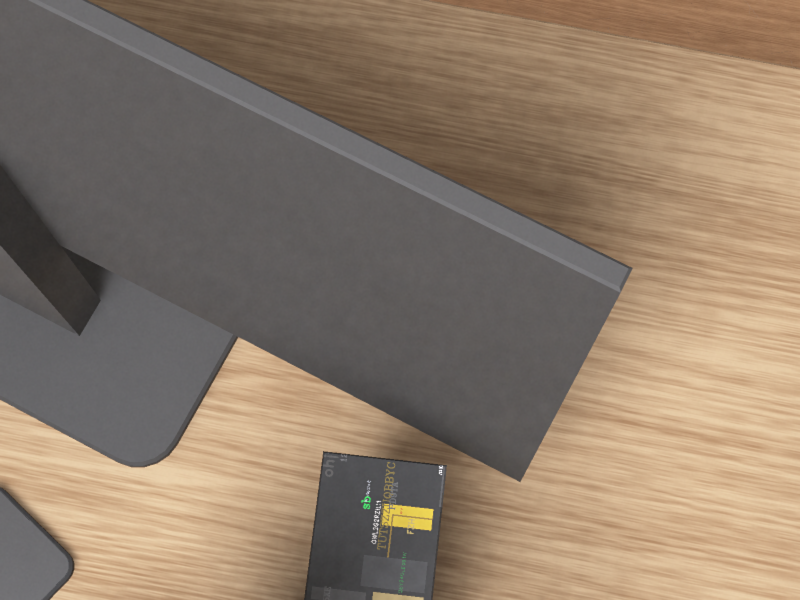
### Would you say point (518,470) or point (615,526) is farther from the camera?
Point (615,526).

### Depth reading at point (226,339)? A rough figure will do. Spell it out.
Ninety centimetres.

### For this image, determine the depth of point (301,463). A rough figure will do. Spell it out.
Eighty-nine centimetres.

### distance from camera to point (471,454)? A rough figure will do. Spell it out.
Seventy-seven centimetres.

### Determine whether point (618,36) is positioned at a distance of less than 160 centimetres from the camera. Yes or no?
Yes.

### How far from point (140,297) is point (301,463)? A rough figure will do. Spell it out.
Fourteen centimetres.

